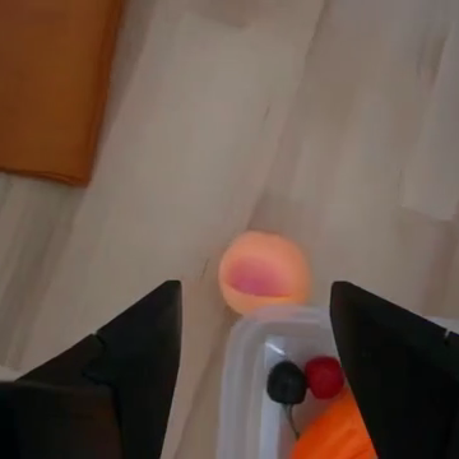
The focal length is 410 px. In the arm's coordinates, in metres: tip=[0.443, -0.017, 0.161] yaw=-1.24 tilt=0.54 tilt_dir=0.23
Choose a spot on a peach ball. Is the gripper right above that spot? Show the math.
Peach ball: pixel (264, 270)
Going straight down, the gripper lands at: (222, 310)
Error right in the image ≈ 0.020 m
Error up in the image ≈ 0.021 m
Image right, in the arm's axes = (cos(yaw), sin(yaw)) = (cos(-1.24), sin(-1.24)) = (0.325, -0.946)
Image up, in the arm's axes = (-sin(yaw), cos(yaw)) = (0.946, 0.325)
Move = error right · image right + error up · image up = 0.020 · (0.325, -0.946) + 0.021 · (0.946, 0.325) = (0.026, -0.012) m
Target = tip + move = (0.443, -0.017) + (0.026, -0.012) = (0.469, -0.029) m
Length of the move = √(0.026² + (-0.012)²) = 0.029 m
Lined up (within 0.02 m)? 0.029 ≥ 0.02, so no
